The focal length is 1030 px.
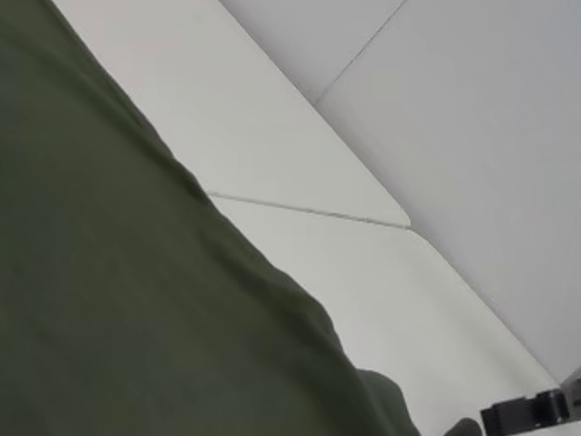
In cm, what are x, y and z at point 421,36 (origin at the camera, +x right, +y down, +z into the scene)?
(13.3, -18.4, 103.9)

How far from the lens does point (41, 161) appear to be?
1.808ft

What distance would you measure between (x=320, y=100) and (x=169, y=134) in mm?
393

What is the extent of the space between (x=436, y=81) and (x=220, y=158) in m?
0.341

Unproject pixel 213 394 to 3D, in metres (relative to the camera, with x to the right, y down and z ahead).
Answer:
(-0.037, 0.085, 0.496)

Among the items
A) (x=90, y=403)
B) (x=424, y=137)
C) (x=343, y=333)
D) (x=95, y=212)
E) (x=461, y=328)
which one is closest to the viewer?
(x=90, y=403)

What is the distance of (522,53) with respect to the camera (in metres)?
0.987

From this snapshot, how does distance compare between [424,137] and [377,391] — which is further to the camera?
[424,137]

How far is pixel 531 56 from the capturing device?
38.65 inches

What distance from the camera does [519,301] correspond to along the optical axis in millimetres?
984

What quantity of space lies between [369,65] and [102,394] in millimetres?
696

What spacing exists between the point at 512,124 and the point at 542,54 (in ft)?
0.232

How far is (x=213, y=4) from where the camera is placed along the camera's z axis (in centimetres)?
112.0

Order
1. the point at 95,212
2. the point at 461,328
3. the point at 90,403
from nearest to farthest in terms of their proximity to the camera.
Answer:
the point at 90,403 → the point at 95,212 → the point at 461,328

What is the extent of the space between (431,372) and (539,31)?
0.396m

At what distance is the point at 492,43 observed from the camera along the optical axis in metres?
1.002

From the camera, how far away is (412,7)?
104.6 cm

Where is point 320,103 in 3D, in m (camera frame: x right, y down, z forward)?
(0.032, -0.122, 1.097)

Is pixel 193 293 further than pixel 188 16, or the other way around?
pixel 188 16

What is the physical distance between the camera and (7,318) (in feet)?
1.405

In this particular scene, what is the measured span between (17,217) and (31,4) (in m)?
0.267

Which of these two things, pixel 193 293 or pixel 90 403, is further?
pixel 193 293

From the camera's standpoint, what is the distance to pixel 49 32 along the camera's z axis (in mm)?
695
